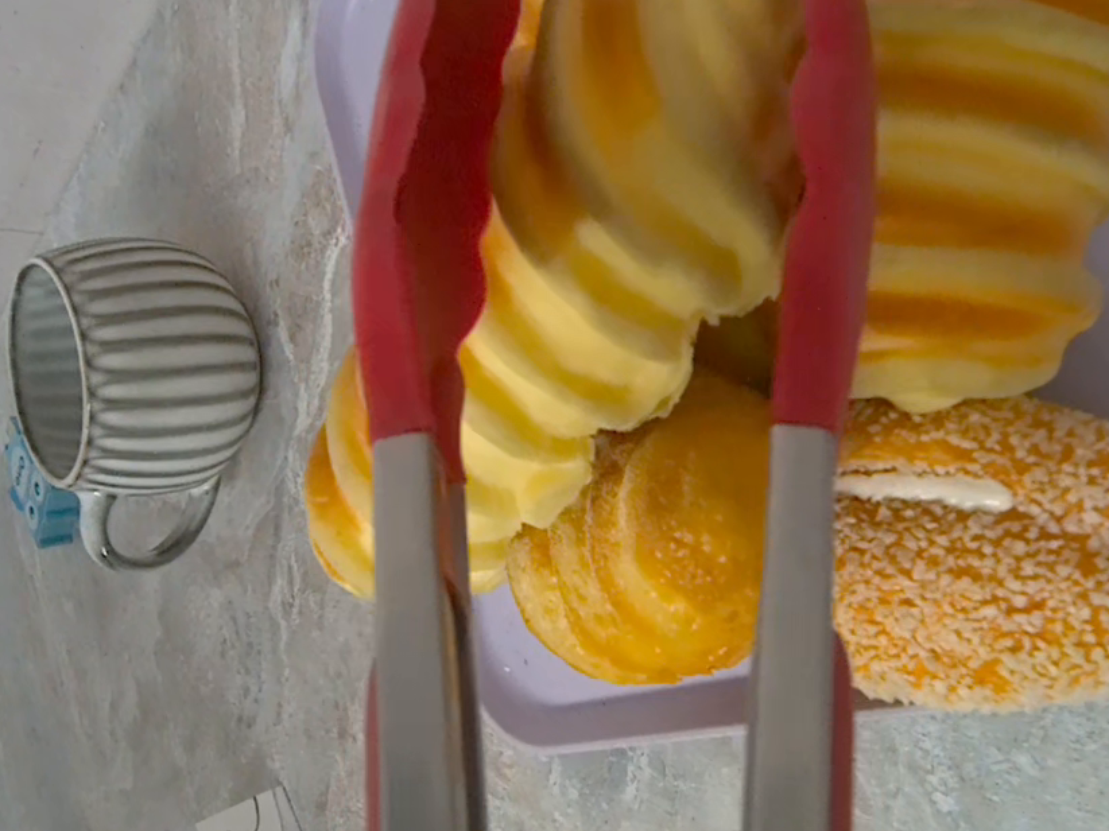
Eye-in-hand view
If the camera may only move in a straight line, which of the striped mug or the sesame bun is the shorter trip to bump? the sesame bun
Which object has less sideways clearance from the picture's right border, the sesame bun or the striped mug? the sesame bun
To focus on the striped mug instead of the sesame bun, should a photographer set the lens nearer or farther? farther
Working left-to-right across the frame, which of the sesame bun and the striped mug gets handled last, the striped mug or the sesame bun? the sesame bun
